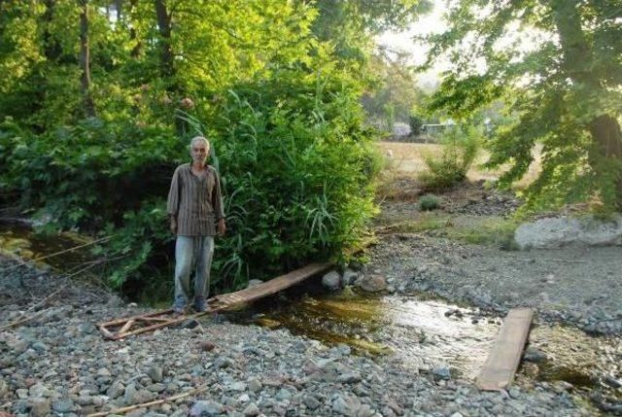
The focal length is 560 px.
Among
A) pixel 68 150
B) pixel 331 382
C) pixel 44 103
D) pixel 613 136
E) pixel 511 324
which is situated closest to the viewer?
pixel 331 382

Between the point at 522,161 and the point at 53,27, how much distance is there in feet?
32.0

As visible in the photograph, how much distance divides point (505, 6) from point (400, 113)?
3303 centimetres

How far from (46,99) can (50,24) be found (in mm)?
1689

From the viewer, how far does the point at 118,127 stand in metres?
8.63

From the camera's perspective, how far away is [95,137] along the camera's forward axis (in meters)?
8.42

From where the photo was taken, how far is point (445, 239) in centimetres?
1099

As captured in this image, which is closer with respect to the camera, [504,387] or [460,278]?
[504,387]

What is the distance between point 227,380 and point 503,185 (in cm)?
684

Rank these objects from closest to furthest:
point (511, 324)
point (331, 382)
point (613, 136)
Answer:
point (331, 382) → point (511, 324) → point (613, 136)

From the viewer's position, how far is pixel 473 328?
7023 mm

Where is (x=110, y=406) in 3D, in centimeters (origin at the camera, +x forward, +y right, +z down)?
(411, -147, 145)

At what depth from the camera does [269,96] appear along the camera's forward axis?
372 inches

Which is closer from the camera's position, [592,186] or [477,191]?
[592,186]

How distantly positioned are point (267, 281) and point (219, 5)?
5943 mm

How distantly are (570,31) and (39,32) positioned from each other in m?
10.9

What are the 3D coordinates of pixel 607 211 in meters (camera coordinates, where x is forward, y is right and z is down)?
(9.39, 4.96, 0.05)

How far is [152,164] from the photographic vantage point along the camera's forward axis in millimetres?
8180

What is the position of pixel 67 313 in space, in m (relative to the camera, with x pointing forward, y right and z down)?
(6.60, -2.86, 1.23)

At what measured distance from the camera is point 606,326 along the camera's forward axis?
6.88m

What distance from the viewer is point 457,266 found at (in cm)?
935

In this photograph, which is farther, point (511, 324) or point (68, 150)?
point (68, 150)

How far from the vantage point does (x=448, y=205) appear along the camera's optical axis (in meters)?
14.1
